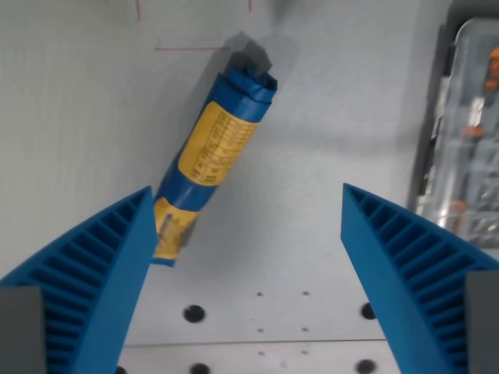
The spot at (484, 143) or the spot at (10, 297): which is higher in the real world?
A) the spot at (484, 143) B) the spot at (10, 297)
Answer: B
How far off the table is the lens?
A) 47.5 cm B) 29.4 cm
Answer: B
